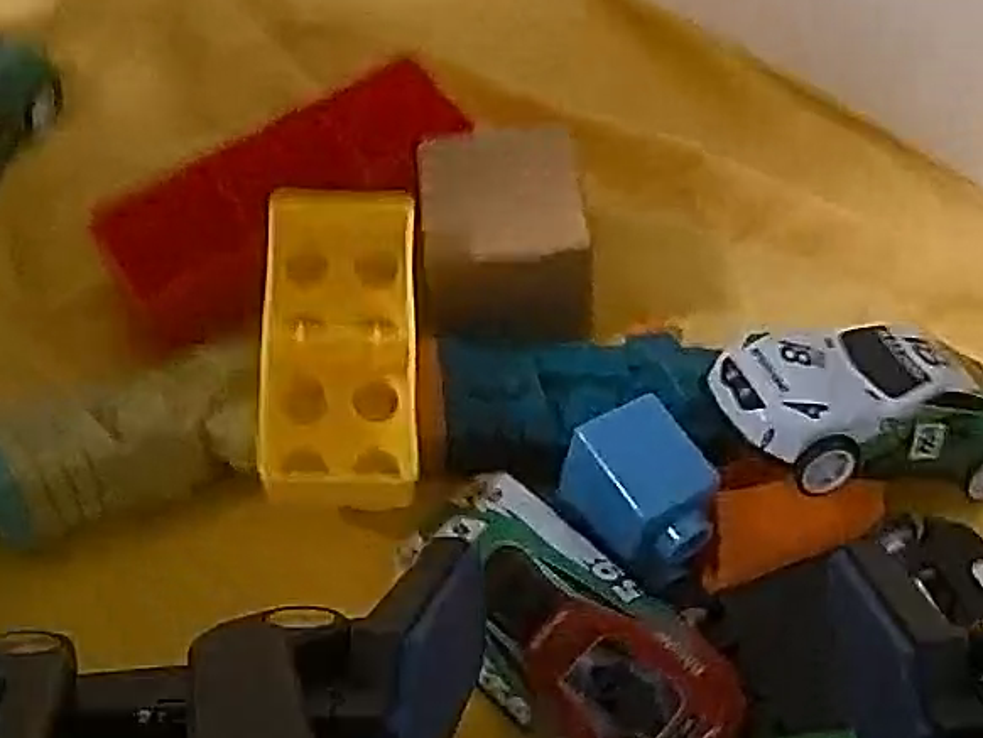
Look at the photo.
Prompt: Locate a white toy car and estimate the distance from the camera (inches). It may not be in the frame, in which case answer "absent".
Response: (x=872, y=407), 8.0 inches

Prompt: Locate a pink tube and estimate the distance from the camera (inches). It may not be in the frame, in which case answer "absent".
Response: absent

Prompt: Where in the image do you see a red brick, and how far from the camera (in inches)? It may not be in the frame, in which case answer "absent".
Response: (x=269, y=164), 8.9 inches

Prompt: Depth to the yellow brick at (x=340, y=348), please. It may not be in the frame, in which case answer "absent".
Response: 7.7 inches

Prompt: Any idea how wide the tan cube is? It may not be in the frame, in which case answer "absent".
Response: 1.2 inches

